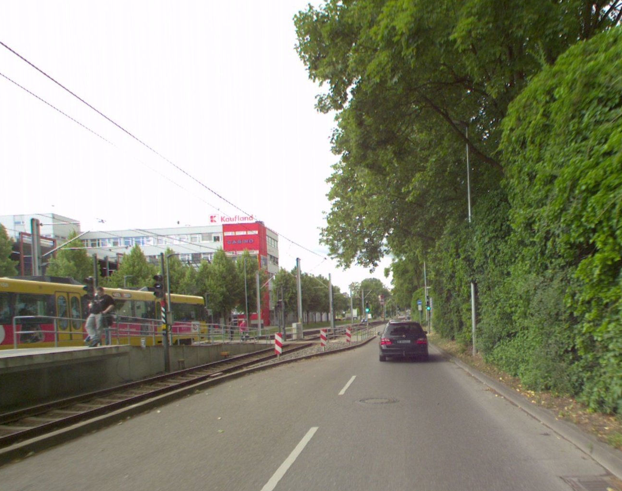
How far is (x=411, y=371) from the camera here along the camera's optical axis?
12679 mm

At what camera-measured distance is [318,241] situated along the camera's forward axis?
1125 inches

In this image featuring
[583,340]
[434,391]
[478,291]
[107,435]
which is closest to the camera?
[583,340]

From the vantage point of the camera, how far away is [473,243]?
13145mm

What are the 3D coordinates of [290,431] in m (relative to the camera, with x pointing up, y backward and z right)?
(-2.54, -6.27, -0.27)

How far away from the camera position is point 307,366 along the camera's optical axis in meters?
15.1

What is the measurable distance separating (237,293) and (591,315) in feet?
239

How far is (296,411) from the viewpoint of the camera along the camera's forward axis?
769 cm

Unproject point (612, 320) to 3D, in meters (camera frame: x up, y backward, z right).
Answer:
(-0.80, -4.74, 3.45)

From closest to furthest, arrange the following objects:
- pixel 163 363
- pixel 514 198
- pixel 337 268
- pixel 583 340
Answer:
1. pixel 583 340
2. pixel 514 198
3. pixel 163 363
4. pixel 337 268

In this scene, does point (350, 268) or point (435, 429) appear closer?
point (435, 429)

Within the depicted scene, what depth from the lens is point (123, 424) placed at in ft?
24.5

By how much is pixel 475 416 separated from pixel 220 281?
6749cm

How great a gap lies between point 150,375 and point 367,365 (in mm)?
7284

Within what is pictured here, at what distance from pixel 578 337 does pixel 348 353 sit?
1588 centimetres

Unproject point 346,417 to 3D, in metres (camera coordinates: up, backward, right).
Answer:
(-2.64, -6.96, 0.56)

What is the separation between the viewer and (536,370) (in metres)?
7.72

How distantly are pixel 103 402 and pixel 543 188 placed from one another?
9.93m

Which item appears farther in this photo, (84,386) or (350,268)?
(350,268)

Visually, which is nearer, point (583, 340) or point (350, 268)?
point (583, 340)

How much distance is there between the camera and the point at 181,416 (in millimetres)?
7899

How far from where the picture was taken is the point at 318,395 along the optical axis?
929cm

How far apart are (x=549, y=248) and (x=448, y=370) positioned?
23.9 feet
